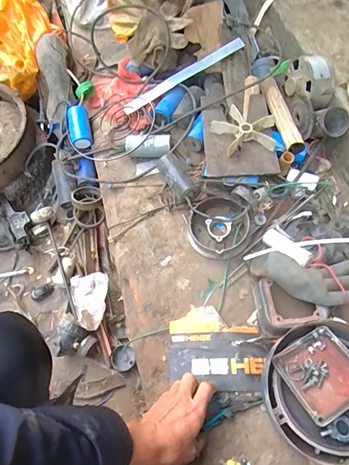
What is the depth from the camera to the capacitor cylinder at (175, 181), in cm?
74.8
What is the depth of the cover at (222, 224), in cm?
70.5
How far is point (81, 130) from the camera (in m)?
0.86
